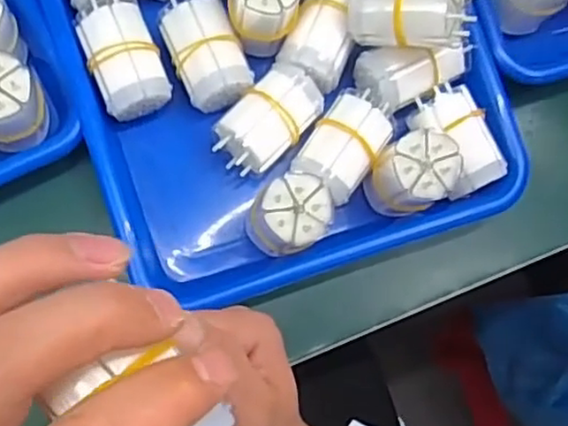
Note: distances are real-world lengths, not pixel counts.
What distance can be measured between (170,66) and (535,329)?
21.56 inches

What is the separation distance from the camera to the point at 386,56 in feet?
1.31

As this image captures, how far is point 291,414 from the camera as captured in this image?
31.6 cm

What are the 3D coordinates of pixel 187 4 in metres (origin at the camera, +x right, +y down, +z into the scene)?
(-0.057, -0.116, 0.388)

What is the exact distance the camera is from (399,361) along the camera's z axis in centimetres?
114.7

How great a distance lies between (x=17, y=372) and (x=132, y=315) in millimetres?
31

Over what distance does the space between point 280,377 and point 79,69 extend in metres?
0.21

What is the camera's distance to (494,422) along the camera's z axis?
3.467 ft

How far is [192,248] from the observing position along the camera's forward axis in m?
0.39

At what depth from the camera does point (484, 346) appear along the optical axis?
2.849 ft

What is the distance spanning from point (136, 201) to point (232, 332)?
127 millimetres

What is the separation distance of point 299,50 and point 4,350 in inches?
11.29

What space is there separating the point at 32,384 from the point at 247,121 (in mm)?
248

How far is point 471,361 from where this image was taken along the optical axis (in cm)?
109.0

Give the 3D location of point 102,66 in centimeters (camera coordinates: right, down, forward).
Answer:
(-10.4, -8.0, 37.5)

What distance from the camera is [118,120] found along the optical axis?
1.274ft

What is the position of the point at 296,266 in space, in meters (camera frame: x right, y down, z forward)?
(0.006, 0.034, 0.396)

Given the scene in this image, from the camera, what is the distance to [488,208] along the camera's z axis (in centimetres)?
40.9
